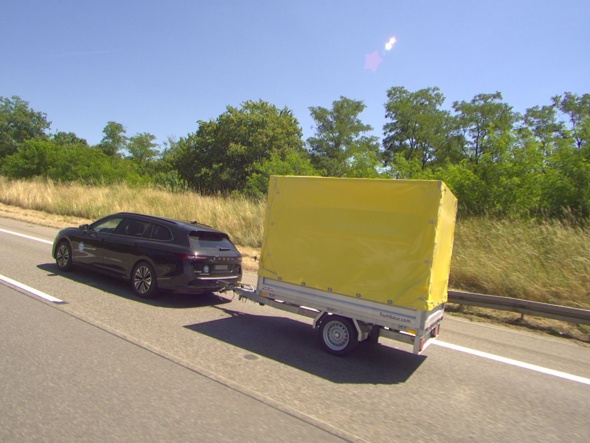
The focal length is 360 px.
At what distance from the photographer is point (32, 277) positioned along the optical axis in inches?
264

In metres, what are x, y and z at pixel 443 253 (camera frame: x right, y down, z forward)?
(1.65, 0.34, 4.14)

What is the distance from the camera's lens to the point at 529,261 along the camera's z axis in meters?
11.1

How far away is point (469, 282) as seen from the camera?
4.01 m

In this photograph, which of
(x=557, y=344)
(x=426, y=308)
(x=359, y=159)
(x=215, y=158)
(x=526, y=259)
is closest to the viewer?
(x=426, y=308)

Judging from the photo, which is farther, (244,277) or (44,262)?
(44,262)

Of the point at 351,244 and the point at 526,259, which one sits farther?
the point at 526,259

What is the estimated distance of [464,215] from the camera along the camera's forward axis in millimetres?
4098

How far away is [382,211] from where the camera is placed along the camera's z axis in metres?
4.53

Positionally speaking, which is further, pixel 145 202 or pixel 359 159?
pixel 145 202

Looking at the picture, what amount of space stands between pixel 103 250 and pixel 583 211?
1554 centimetres

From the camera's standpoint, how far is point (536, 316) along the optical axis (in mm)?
9003

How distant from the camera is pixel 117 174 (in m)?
27.6

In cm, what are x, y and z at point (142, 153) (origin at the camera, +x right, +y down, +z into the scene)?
(-1686, -721, 3955)

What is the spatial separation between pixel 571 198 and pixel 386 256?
1218 cm

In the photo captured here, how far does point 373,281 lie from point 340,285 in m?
0.42

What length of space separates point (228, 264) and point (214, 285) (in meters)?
0.38

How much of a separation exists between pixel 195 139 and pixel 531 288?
2688cm

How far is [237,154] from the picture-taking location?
87.5 ft

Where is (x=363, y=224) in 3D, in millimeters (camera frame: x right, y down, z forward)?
(848, 35, 4621)

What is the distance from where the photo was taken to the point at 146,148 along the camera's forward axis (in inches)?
1515

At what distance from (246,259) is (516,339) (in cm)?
557

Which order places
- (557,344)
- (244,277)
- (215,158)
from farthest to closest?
1. (215,158)
2. (557,344)
3. (244,277)
